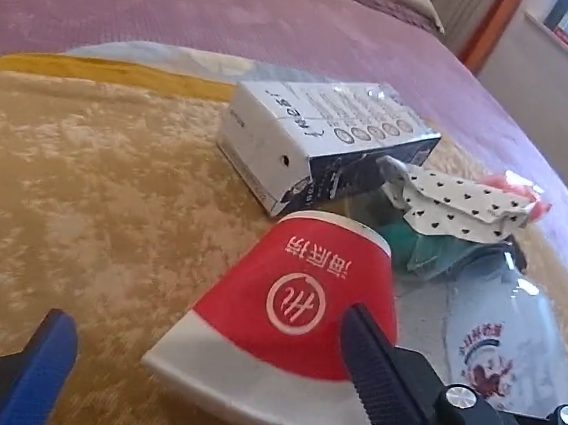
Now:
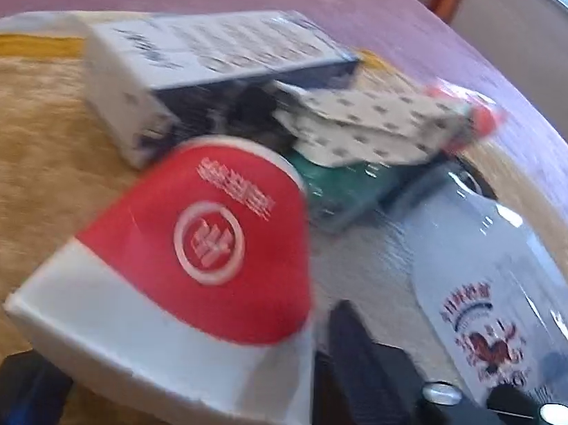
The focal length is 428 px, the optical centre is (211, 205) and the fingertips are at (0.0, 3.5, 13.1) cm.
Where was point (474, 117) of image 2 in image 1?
[533, 211]
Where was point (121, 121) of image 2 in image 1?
[269, 176]
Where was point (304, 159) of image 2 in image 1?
[407, 226]
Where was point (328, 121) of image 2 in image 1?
[427, 198]
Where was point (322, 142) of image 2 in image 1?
[421, 214]
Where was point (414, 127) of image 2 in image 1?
[492, 216]
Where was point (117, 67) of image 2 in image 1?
[275, 130]
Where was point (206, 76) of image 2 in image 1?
[342, 147]
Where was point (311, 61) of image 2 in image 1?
[409, 138]
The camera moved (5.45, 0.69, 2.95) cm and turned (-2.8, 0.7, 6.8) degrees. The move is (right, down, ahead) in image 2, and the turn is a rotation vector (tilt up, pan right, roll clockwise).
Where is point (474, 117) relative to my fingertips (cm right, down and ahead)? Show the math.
Match in image 1: (533, 211)
Lens distortion: too large to triangulate
Depth ~ 14.5 cm
Right of the camera ~ 10.5 cm
Down from the camera ~ -3.5 cm
From the fingertips = (right, down, depth) - fingertips = (10.5, -3.5, 14.5) - (0.0, 3.5, 13.1) = (10.5, -7.0, 1.4) cm
Between the fingers? no
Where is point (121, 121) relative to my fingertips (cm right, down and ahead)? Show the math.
Match in image 1: (269, 176)
Lens distortion: small
Corrected for the turn = (269, 176) rotated by (2.8, -0.7, -6.8) degrees = (259, 149)
Shift in x = 259 - 121 = 138 px
Pixels from centre = 259 - 211 = 48 px
Depth = (focal length * move right - pixels from centre * move ahead) / shift = (428 * 5.45 - 48 * 2.95) / 138 = (2332.6 - 141.6) / 138 = 2191 / 138 = 15.9 cm
Right of the camera = (x - centre x) * depth / focal length = (121 - 211) * 15.9 / 428 = -3.3 cm
Down from the camera = (y - centre y) * depth / focal length = (121 - 205) * 15.9 / 428 = -3.1 cm
From the fingertips = (right, down, depth) - fingertips = (-3.3, -3.1, 15.9) - (0.0, 3.5, 13.1) = (-3.3, -6.6, 2.8) cm
Between the fingers? no
